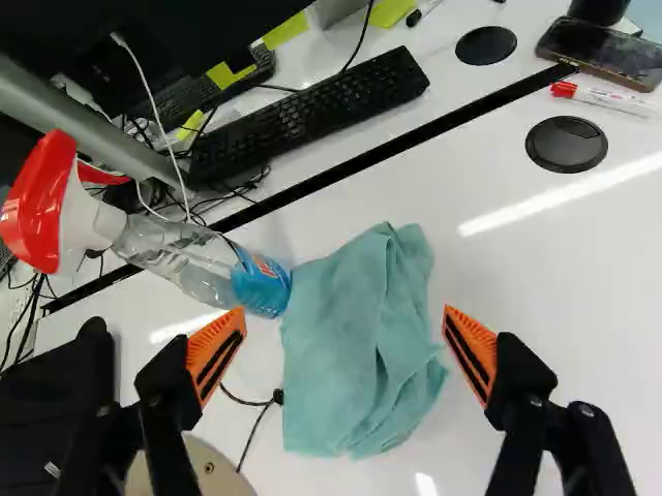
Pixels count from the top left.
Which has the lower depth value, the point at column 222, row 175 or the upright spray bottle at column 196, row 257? the upright spray bottle at column 196, row 257
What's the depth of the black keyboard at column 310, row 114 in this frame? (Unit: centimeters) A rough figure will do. 42 cm
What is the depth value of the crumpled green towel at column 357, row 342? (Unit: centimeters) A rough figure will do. 28 cm
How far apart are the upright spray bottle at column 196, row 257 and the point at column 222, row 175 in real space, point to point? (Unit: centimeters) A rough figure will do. 27 cm
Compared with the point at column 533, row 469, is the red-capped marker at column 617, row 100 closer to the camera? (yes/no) no
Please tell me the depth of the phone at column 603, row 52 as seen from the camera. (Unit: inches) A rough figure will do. 12 in
